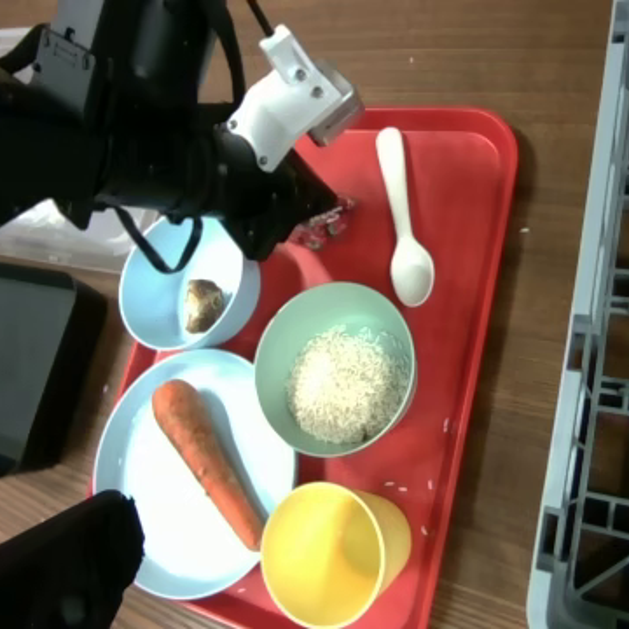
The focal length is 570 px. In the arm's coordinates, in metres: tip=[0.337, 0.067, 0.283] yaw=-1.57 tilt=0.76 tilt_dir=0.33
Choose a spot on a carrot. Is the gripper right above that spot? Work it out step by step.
Carrot: at (175, 400)
Spot straight below the gripper: (537, 492)
Gap right in the image: about -0.261 m
Gap up in the image: about 0.063 m
Image right, in the arm's axes = (cos(yaw), sin(yaw)) = (cos(-1.57), sin(-1.57)) = (0.001, -1.000)
Image up, in the arm's axes = (-sin(yaw), cos(yaw)) = (1.000, 0.001)
Move = gap right * image right + gap up * image up = -0.261 * (0.001, -1.000) + 0.063 * (1.000, 0.001) = (0.063, 0.261) m
New position = tip + move = (0.337, 0.067) + (0.063, 0.261) = (0.400, 0.328) m
Distance to move = sqrt(0.063^2 + 0.261^2) = 0.268 m
Lined up (within 0.02 m)? 0.268 >= 0.02, so no
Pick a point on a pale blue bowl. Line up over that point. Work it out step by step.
Pale blue bowl: at (152, 290)
Spot straight below the gripper: (537, 492)
Gap right in the image: about -0.293 m
Gap up in the image: about 0.153 m
Image right, in the arm's axes = (cos(yaw), sin(yaw)) = (cos(-1.57), sin(-1.57)) = (0.001, -1.000)
Image up, in the arm's axes = (-sin(yaw), cos(yaw)) = (1.000, 0.001)
Move = gap right * image right + gap up * image up = -0.293 * (0.001, -1.000) + 0.153 * (1.000, 0.001) = (0.153, 0.293) m
New position = tip + move = (0.337, 0.067) + (0.153, 0.293) = (0.490, 0.360) m
Distance to move = sqrt(0.153^2 + 0.293^2) = 0.331 m
Lined up before the move (within 0.02 m)? 0.331 >= 0.02, so no
